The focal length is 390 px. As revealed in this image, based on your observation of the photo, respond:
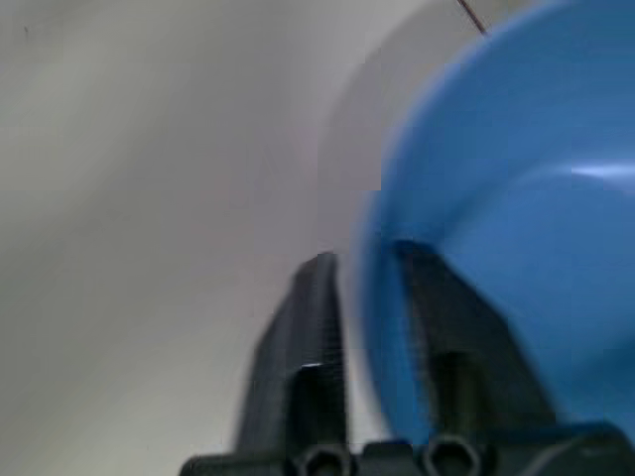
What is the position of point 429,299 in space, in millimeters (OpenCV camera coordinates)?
(22, 12, 75)

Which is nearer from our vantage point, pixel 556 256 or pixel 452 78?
pixel 452 78

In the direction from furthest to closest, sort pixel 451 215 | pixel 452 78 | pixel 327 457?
pixel 451 215 > pixel 452 78 > pixel 327 457

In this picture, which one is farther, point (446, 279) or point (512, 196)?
point (512, 196)

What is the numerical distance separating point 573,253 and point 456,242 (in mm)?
34

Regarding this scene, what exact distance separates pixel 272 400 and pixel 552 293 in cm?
9.4

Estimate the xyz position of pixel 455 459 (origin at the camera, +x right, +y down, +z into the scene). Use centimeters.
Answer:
(2.3, 3.5, 6.1)

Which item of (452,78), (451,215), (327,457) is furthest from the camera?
(451,215)

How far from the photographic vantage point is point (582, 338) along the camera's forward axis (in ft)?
0.368

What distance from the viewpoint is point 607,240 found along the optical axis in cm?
11.3

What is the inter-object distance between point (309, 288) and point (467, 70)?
0.193 ft

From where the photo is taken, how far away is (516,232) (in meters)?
0.116

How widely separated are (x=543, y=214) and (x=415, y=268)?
0.190 ft

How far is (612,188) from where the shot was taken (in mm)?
114

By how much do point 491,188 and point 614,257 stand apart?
0.040 meters

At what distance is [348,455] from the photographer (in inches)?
2.43

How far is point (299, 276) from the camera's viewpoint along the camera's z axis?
88 mm

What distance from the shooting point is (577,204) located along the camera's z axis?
11.5cm

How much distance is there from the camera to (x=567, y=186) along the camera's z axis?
115 millimetres

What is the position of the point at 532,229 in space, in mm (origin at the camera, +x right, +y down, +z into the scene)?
(66, -2, 116)

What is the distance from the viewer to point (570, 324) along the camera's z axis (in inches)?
4.47

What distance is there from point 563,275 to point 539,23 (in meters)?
0.070

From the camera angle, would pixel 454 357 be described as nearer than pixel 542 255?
Yes
